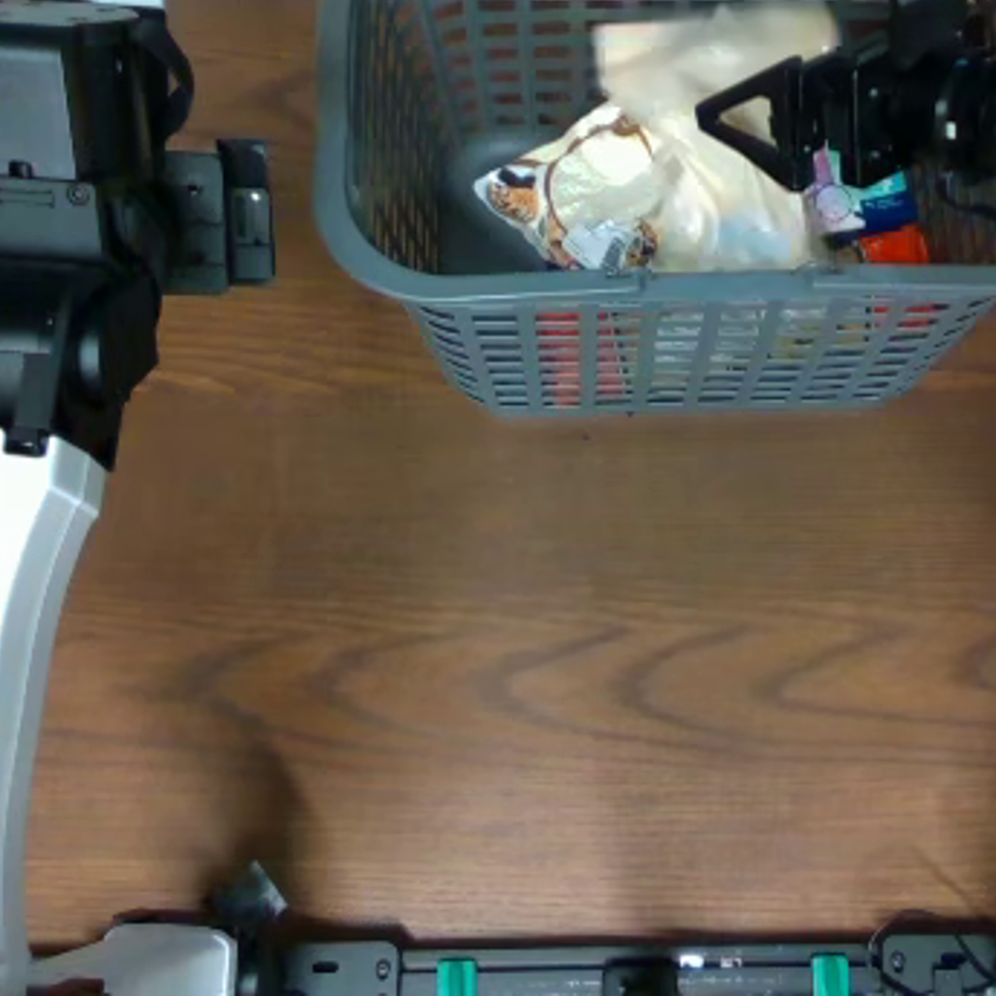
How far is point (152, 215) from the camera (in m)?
0.54
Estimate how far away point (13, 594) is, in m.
0.41
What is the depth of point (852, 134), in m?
0.67
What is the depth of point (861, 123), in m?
0.67
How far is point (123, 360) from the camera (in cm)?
44.7
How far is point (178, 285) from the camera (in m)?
0.60
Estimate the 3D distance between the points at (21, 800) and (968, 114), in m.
0.52
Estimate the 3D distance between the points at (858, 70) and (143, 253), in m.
0.36
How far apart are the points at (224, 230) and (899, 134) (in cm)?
33.9
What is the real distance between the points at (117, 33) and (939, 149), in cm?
39.4
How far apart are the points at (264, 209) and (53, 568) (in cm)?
24.1
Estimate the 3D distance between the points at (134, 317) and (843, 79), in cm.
37.7
